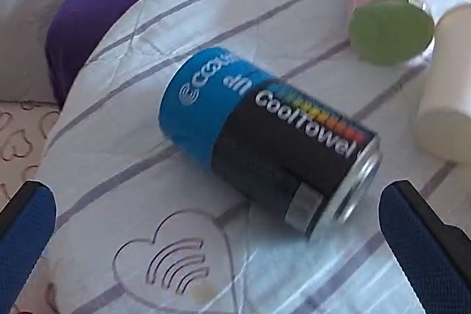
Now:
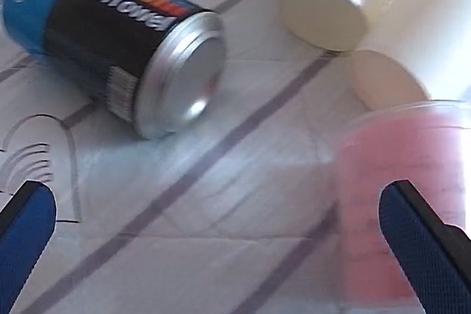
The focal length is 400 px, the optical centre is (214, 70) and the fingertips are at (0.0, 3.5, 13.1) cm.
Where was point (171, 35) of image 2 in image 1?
[356, 162]
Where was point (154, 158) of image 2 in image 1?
[308, 258]
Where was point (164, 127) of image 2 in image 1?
[323, 232]
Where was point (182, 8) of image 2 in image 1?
[359, 134]
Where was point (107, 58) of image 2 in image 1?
[294, 176]
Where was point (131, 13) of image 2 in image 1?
[318, 137]
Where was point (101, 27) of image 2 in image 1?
[288, 146]
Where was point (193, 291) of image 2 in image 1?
out of view
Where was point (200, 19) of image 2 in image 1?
[373, 145]
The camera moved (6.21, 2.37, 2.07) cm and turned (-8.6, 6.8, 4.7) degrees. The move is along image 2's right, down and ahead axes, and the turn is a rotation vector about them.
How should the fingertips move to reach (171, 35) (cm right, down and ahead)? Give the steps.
Same point in image 1: (356, 162)
Lens distortion: too large to triangulate
Estimated depth ≈ 15.7 cm
Right of the camera = (x − centre x) × depth ÷ focal length = (171 − 214) × 15.7 ÷ 400 = -1.7 cm
Down from the camera = (y − centre y) × depth ÷ focal length = (35 − 70) × 15.7 ÷ 400 = -1.4 cm
Offset = (right, down, depth) − fingertips = (-1.7, -1.4, 15.7) − (0.0, 3.5, 13.1) = (-1.7, -4.9, 2.6) cm
Between the fingers? no
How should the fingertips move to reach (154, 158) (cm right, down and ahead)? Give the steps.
Same point in image 1: (308, 258)
Lens distortion: too large to triangulate
Estimated depth ≈ 18.7 cm
Right of the camera = (x − centre x) × depth ÷ focal length = (154 − 214) × 18.7 ÷ 400 = -2.8 cm
Down from the camera = (y − centre y) × depth ÷ focal length = (158 − 70) × 18.7 ÷ 400 = 4.1 cm
Offset = (right, down, depth) − fingertips = (-2.8, 4.1, 18.7) − (0.0, 3.5, 13.1) = (-2.8, 0.6, 5.6) cm
Between the fingers? no
